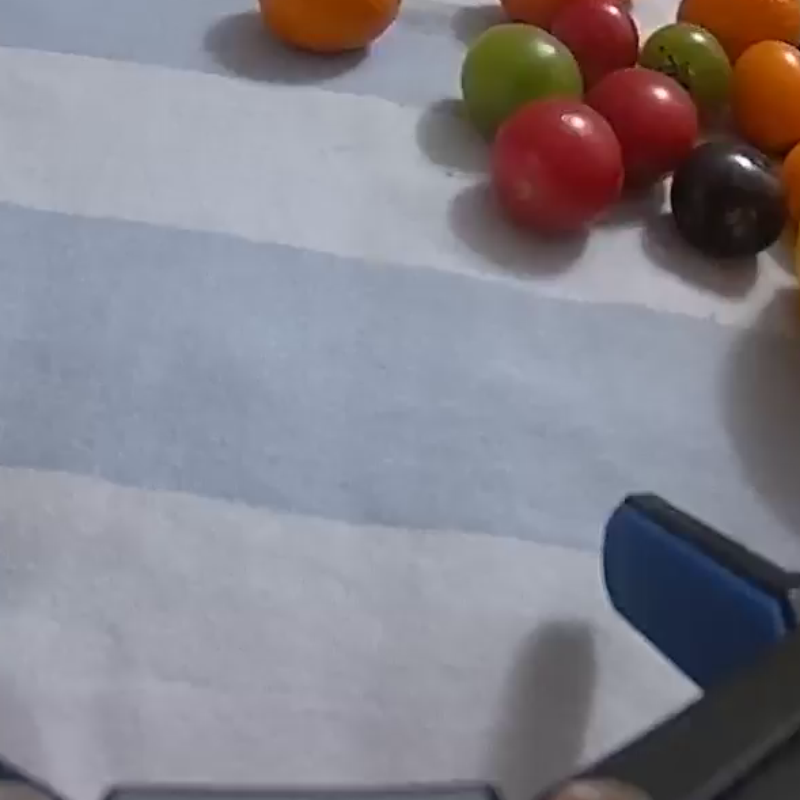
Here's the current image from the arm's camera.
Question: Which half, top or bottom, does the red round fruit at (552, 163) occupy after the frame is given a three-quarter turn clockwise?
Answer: top

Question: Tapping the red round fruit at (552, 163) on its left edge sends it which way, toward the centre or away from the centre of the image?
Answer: away from the centre

